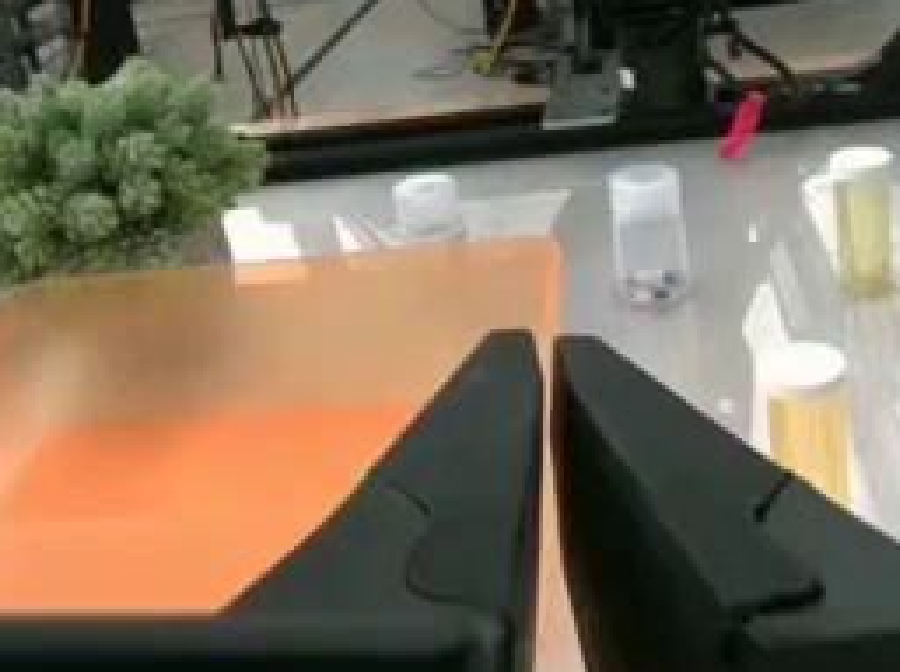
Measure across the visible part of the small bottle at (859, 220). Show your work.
Actual size ~ 6.0 cm
Endpoints: (859, 148), (859, 292)
Size in pixels = 292 - 148 = 144 px
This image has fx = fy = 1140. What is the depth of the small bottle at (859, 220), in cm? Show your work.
Depth = focal length * actual size / size in pixels = 1140 * 6.0 / 144 = 47.5 cm
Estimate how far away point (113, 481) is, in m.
0.434
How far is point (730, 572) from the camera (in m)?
0.062
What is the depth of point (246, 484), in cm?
42.5
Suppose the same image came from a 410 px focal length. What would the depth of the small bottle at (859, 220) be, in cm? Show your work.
Depth = focal length * actual size / size in pixels = 410 * 6.0 / 144 = 17.1 cm
